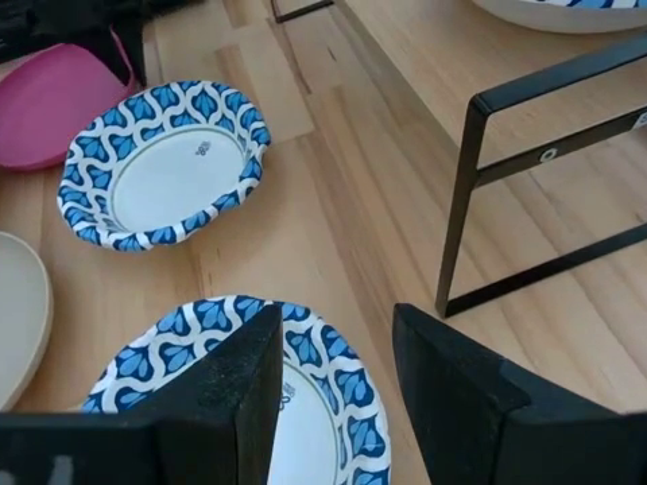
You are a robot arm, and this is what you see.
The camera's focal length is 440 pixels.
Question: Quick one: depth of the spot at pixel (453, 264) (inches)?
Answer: 9.8 inches

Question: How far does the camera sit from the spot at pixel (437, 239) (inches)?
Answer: 13.2 inches

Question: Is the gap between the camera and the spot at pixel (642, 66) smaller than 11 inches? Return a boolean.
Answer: true

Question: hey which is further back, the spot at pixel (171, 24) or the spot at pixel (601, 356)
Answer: the spot at pixel (171, 24)

